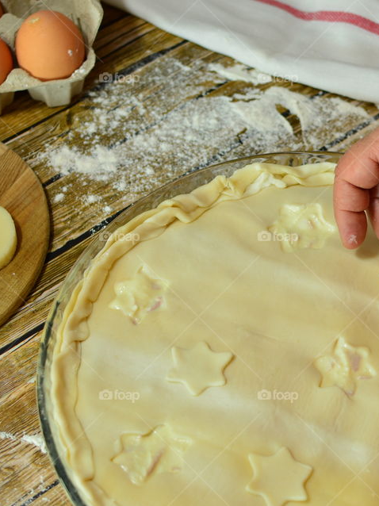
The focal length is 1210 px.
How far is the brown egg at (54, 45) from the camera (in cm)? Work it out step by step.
Edges: (14, 46), (86, 46)
Real size ≈ 4.4 cm
Size in pixels = 86 − 14 = 72 px
Distance from the camera = focal length × real size ÷ size in pixels = 1210 × 4.4 ÷ 72 = 73.9 cm
